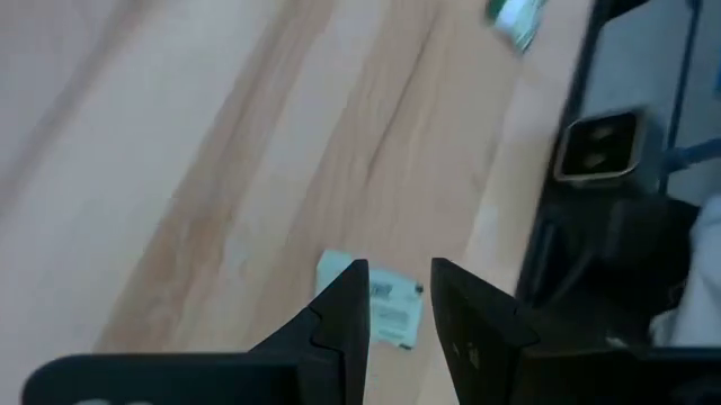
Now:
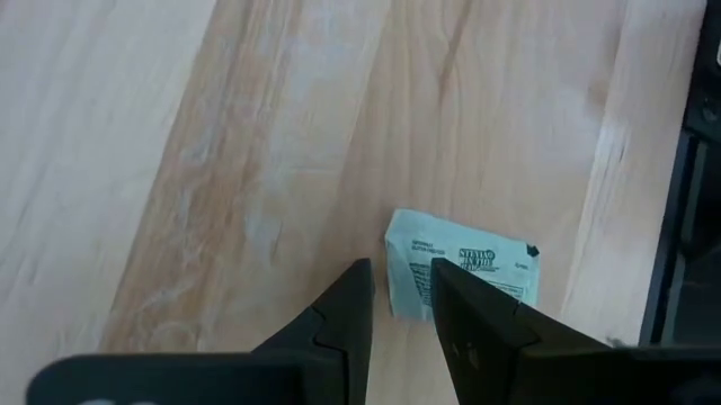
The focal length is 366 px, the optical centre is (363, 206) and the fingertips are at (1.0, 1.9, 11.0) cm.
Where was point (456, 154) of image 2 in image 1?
[374, 217]
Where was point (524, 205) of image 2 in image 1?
[417, 256]
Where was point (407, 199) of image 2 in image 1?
[336, 243]
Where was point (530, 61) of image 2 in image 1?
[432, 159]
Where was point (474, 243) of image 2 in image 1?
[379, 279]
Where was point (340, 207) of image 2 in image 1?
[290, 245]
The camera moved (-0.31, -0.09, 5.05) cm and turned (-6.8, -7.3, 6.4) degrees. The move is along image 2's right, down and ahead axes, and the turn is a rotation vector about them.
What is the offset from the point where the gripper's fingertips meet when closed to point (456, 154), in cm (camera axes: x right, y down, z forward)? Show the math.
In image 1: (374, 217)
Lens distortion: small
Corrected for the turn = (374, 217) rotated by (6.8, 7.3, -6.4) degrees = (420, 169)
Parallax in x = 420 − 456 = -36 px
Pixels from centre = 420 − 363 = 57 px
Depth = (focal length × move right − pixels from centre × move ahead) / parallax = (366 × (-0.31) − 57 × 5.05) / (-36) = (-113.46 − 287.85) / (-36) = -401.31 / (-36) = 11.1 cm
Right of the camera = (x − centre x) × depth / focal length = (456 − 363) × 11.1 / 366 = 2.8 cm
Down from the camera = (y − centre y) × depth / focal length = (154 − 206) × 11.1 / 366 = -1.6 cm
Offset = (right, down, depth) − fingertips = (2.8, -1.6, 11.1) − (1.0, 1.9, 11.0) = (1.8, -3.5, 0.1) cm
Between the fingers? no
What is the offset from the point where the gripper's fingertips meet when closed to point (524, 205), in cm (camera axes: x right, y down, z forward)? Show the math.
In image 1: (417, 256)
Lens distortion: small
Corrected for the turn = (417, 256) rotated by (6.8, 7.3, -6.4) degrees = (468, 204)
Parallax in x = 468 − 524 = -56 px
Pixels from centre = 468 − 363 = 105 px
Depth = (focal length × move right − pixels from centre × move ahead) / parallax = (366 × (-0.31) − 105 × 5.05) / (-56) = (-113.46 − 530.25) / (-56) = -643.71 / (-56) = 11.5 cm
Right of the camera = (x − centre x) × depth / focal length = (524 − 363) × 11.5 / 366 = 5.1 cm
Down from the camera = (y − centre y) × depth / focal length = (205 − 206) × 11.5 / 366 = 0.0 cm
Offset = (right, down, depth) − fingertips = (5.1, 0.0, 11.5) − (1.0, 1.9, 11.0) = (4.1, -1.9, 0.5) cm
Between the fingers? maybe
